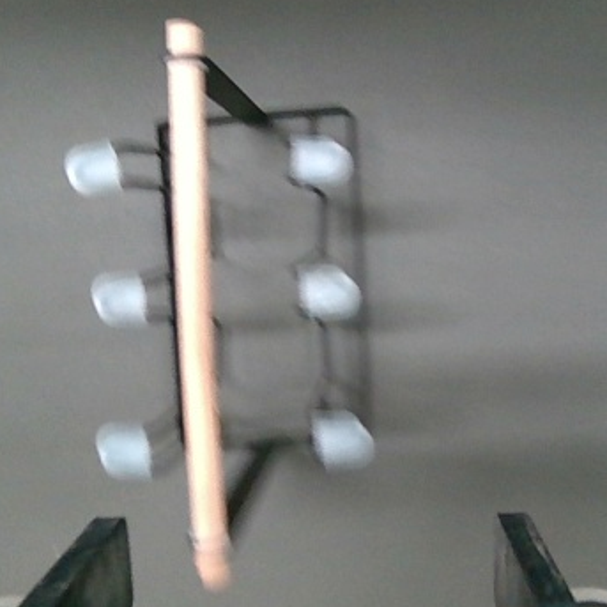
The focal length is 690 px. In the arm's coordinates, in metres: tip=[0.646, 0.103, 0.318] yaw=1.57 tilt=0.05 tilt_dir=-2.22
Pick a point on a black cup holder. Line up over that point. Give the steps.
Black cup holder: at (250, 299)
Where the gripper would land: (363, 371)
Offset right in the picture ≈ -0.077 m
Offset up in the picture ≈ 0.051 m
Picture right, in the arm's axes = (cos(yaw), sin(yaw)) = (cos(1.57), sin(1.57)) = (0.001, 1.000)
Picture up, in the arm's axes = (-sin(yaw), cos(yaw)) = (-1.000, 0.001)
Move = offset right × picture right + offset up × picture up = -0.077 × (0.001, 1.000) + 0.051 × (-1.000, 0.001) = (-0.051, -0.077) m
New position = tip + move = (0.646, 0.103) + (-0.051, -0.077) = (0.595, 0.026) m
Length of the move = √((-0.051)² + (-0.077)²) = 0.092 m
Lined up before the move (within 0.02 m)? 0.092 ≥ 0.02, so no
